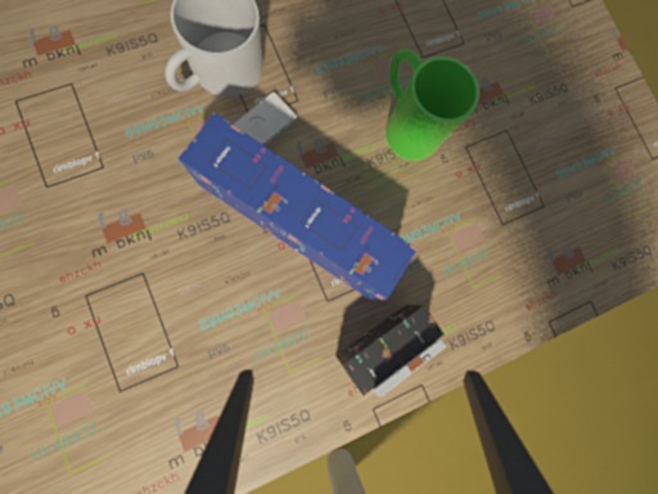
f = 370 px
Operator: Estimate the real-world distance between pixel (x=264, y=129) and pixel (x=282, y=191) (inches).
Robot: 5 in
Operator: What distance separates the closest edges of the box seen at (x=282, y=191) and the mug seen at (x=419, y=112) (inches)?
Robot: 4 in
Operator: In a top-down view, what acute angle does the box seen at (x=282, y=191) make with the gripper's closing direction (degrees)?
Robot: 33°
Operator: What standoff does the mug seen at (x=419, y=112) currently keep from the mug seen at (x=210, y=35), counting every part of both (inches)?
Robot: 5 in
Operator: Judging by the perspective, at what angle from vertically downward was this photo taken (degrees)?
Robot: 10°
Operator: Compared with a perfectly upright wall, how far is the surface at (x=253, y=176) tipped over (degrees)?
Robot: 90°
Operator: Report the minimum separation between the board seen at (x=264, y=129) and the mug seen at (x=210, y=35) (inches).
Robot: 1 in
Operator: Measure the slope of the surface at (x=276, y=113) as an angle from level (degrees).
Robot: 0°
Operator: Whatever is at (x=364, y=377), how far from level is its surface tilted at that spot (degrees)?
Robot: 0°
